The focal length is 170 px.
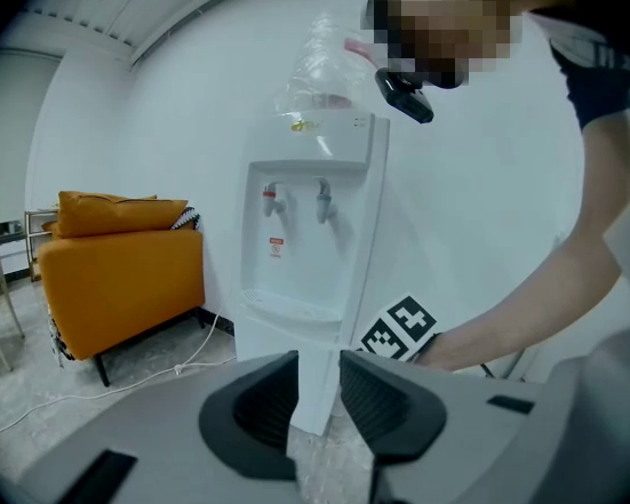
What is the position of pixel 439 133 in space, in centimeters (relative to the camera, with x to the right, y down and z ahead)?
(42.0, -41.6, 45.3)

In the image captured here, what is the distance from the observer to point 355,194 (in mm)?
308

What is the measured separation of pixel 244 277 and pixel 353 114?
15.77 inches

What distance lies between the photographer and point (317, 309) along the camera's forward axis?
34.7 centimetres

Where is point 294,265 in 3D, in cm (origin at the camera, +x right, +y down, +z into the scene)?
(-4.4, 2.9, 36.5)

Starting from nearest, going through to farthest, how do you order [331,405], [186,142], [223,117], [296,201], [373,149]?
[373,149]
[296,201]
[331,405]
[223,117]
[186,142]

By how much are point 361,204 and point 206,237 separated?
778mm

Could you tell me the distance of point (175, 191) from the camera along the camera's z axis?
0.805 meters

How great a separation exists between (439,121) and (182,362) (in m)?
1.378

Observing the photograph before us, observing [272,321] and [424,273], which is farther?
[424,273]

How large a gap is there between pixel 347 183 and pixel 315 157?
0.246 feet

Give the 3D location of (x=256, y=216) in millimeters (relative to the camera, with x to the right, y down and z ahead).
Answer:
(-129, -80, 371)

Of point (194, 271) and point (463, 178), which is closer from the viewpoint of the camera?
point (463, 178)

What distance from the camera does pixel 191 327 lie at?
0.798 meters

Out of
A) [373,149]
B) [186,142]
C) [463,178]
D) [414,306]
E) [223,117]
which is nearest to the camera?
[414,306]

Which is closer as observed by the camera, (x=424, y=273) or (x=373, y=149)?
(x=373, y=149)

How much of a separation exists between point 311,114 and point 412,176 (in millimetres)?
394

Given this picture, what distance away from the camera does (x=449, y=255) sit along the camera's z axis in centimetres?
49.6

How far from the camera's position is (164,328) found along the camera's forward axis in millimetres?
719

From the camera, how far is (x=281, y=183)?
1.153ft

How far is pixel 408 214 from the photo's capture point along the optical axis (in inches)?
20.55

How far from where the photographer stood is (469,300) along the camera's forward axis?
0.483m

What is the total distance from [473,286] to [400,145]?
21.81 inches
